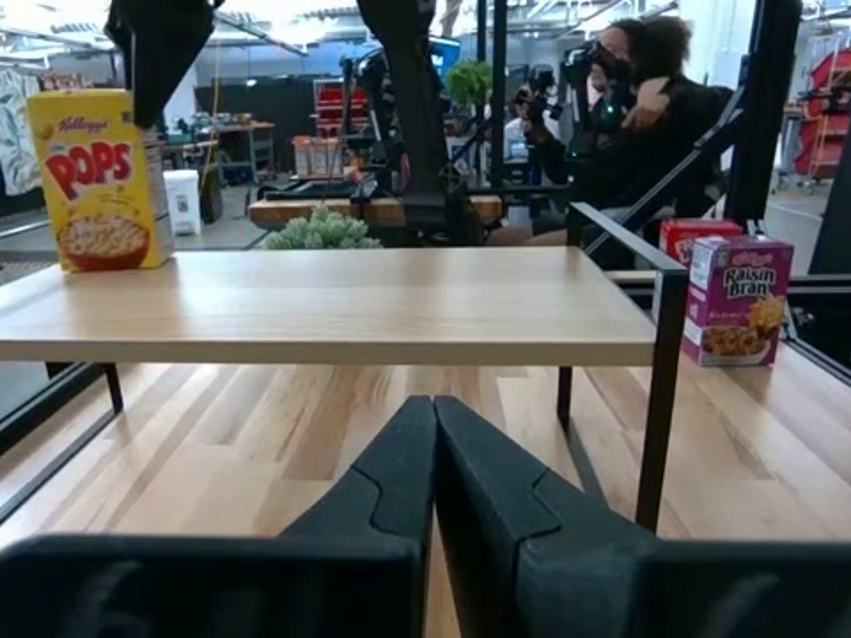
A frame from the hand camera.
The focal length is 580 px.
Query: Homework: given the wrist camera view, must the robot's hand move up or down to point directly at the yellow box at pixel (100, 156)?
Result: Up
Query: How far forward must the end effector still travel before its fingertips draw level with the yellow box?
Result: About 28 centimetres
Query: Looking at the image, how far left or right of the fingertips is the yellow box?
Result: Left: 19 centimetres
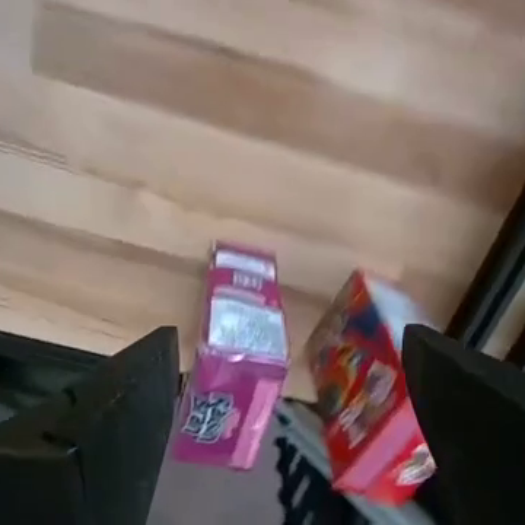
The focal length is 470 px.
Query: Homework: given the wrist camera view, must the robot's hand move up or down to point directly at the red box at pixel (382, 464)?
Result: Down
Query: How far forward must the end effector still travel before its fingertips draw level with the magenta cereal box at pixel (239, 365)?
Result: About 8 centimetres
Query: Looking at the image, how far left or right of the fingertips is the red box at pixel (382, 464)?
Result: Right: 5 centimetres
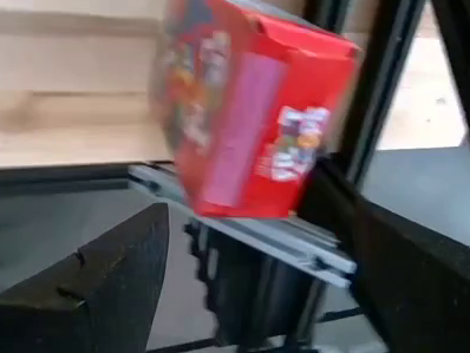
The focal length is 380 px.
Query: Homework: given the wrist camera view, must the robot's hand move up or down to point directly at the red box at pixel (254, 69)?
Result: Up
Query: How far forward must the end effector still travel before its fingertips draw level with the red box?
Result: About 2 centimetres
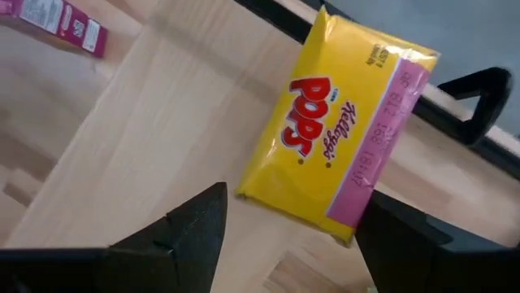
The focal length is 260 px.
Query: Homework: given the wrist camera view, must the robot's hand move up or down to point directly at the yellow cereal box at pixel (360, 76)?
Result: Up
